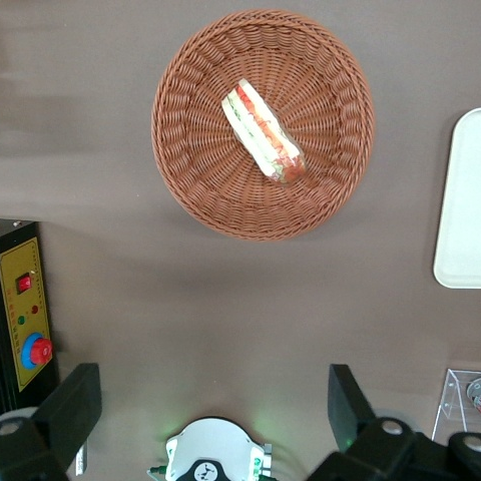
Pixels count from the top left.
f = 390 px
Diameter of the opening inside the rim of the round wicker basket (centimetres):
27.4 centimeters
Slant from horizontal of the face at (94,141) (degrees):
0°
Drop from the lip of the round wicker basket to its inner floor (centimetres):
4.3 centimeters
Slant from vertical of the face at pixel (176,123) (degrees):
32°
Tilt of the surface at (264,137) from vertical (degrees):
49°
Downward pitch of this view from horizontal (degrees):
71°
